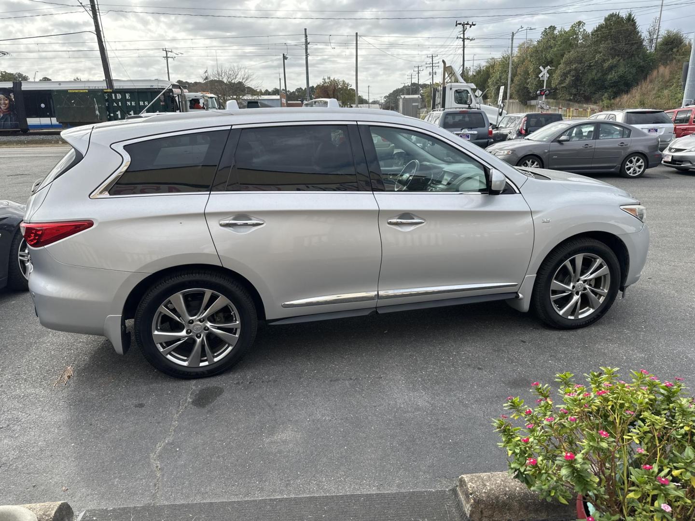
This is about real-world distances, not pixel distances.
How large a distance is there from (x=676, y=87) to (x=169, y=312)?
4785cm

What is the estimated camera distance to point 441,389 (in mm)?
3477

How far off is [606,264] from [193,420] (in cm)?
339

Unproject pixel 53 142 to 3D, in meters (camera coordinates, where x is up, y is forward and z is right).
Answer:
(6.64, 29.02, -16.46)

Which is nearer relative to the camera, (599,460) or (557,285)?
(599,460)

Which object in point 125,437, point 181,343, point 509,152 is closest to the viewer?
point 125,437

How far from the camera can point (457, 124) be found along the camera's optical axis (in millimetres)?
18172

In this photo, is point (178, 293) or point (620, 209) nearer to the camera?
point (178, 293)

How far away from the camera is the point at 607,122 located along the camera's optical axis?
1284cm

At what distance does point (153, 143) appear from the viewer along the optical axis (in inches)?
137

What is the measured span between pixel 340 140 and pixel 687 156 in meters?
13.7

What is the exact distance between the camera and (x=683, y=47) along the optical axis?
156ft

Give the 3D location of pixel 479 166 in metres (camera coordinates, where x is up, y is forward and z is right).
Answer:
(0.72, 3.97, 1.01)

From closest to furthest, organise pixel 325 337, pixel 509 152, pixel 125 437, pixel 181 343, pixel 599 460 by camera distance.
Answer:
1. pixel 599 460
2. pixel 125 437
3. pixel 181 343
4. pixel 325 337
5. pixel 509 152

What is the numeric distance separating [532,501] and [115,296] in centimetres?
270

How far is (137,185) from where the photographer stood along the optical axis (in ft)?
11.2

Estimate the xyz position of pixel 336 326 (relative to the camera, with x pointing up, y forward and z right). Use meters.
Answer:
(-0.58, 4.56, -0.10)

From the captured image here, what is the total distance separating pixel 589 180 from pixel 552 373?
78.4 inches

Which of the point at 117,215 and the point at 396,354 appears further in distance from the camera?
the point at 396,354

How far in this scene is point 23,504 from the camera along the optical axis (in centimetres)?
242

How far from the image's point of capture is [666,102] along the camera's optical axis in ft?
129

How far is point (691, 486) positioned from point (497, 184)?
245cm

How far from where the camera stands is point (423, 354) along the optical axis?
3.98 metres
